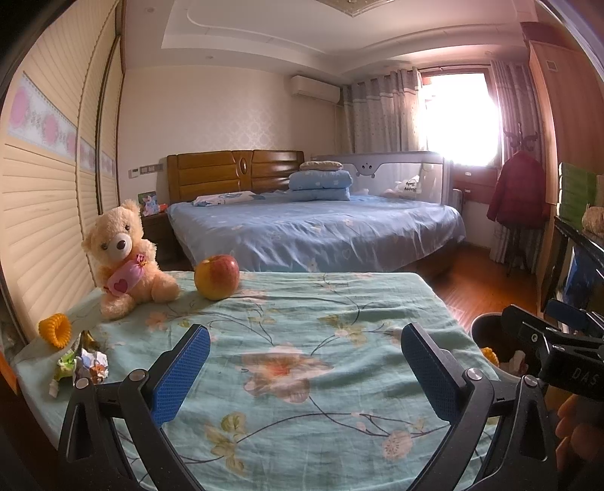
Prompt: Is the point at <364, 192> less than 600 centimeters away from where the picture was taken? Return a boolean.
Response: true

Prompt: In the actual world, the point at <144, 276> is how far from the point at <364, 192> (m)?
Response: 2.249

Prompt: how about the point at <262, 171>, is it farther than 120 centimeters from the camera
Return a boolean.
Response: true

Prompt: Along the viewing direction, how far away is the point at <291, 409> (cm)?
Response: 19.6

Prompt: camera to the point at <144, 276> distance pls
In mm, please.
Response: 370

